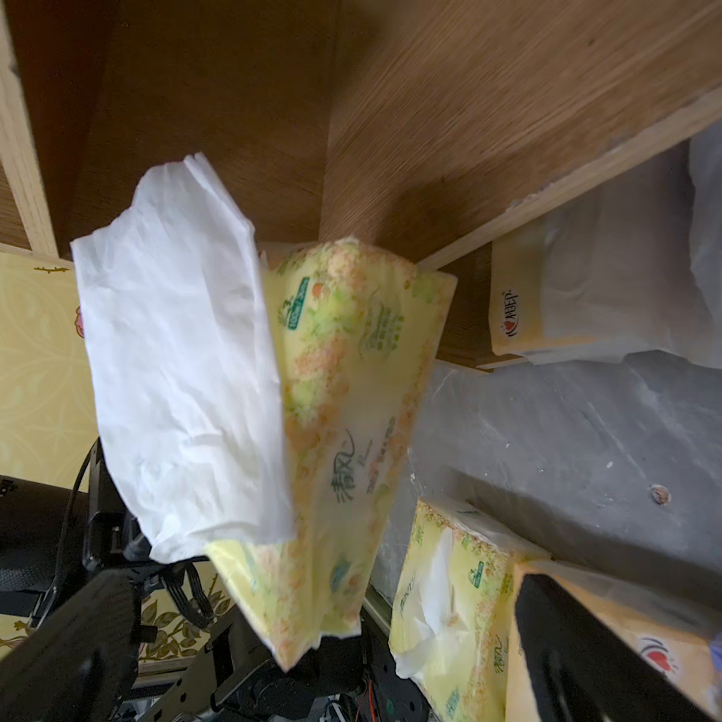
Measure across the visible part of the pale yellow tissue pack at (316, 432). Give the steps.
Real span ≈ 10.8 cm
Opposite edges: (260, 637), (369, 245)
Apparent span = √((369 − 260)² + (637 − 245)²) = 407 px
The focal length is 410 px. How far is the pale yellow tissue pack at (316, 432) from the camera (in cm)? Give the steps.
Depth = focal length × real span / apparent span = 410 × 10.8 / 407 = 10.9 cm
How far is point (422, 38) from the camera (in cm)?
20.7
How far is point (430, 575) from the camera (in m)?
0.293
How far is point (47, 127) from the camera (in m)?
0.134
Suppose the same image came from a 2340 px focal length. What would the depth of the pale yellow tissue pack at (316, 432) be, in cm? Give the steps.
Depth = focal length × real span / apparent span = 2340 × 10.8 / 407 = 62.1 cm
